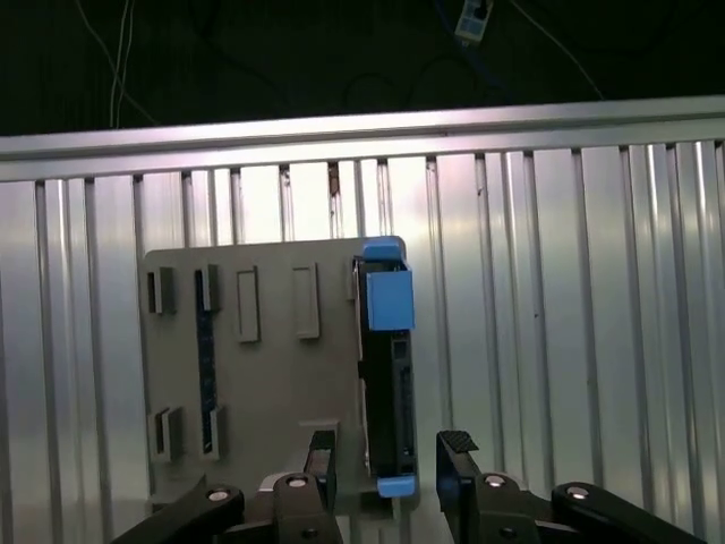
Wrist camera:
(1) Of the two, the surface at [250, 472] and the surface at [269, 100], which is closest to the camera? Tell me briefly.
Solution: Closer: the surface at [250, 472]
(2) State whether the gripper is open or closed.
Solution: Open
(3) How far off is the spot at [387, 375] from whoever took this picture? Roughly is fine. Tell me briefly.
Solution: It's 21 centimeters away.
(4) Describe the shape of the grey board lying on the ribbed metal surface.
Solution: It is a flat, roughly rectangular board with rounded upper corners.
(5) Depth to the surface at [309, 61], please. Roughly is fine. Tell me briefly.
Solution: 118 centimeters or so.
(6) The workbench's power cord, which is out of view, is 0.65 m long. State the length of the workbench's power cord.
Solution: The workbench's power cord is 0.65 m long.
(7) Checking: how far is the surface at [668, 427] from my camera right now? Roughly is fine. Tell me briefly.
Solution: 36 centimeters or so.
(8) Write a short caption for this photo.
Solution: Robot gripper over a slotted grey holder
